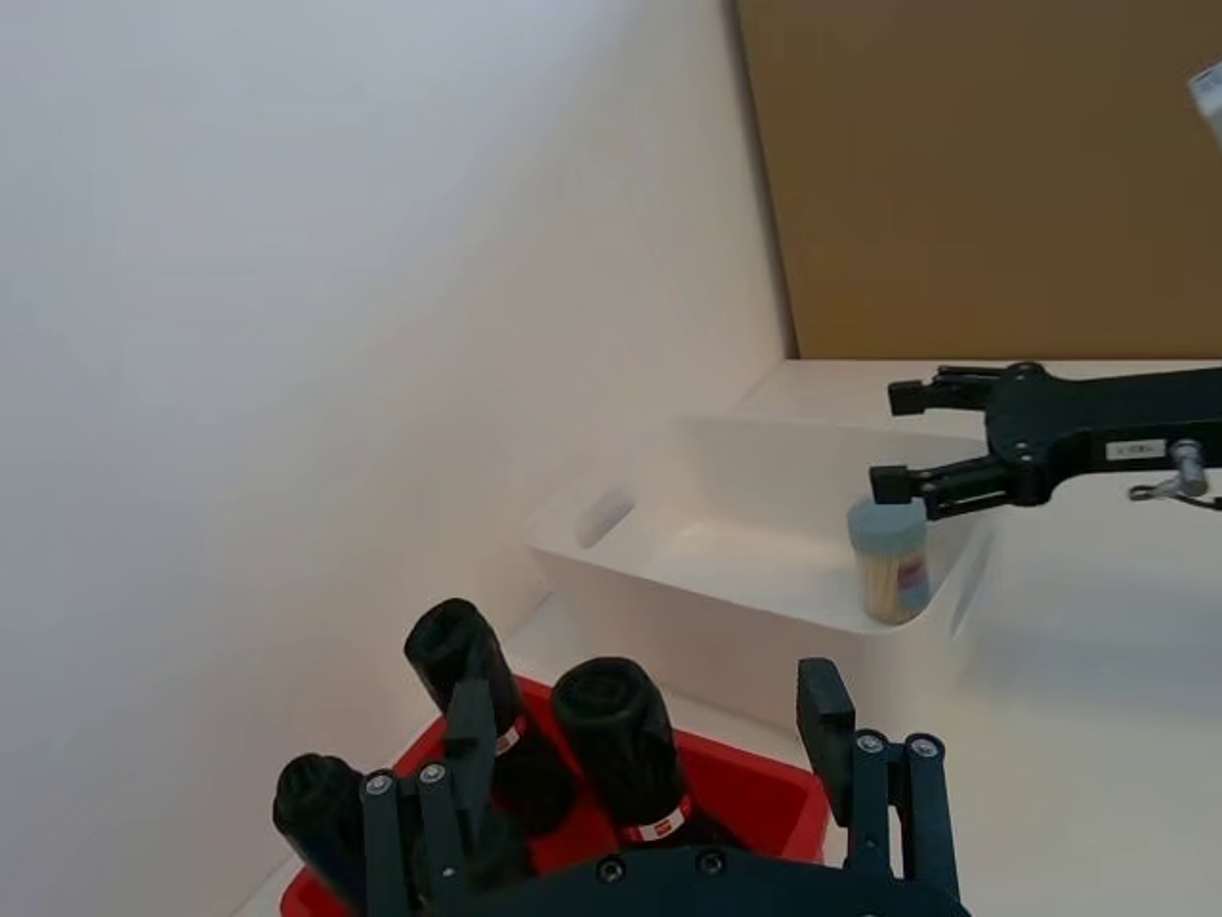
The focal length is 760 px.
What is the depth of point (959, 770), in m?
0.427
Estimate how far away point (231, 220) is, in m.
0.437
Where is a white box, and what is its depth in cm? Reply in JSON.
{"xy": [697, 554], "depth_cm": 65.0}
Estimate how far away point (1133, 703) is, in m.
0.444
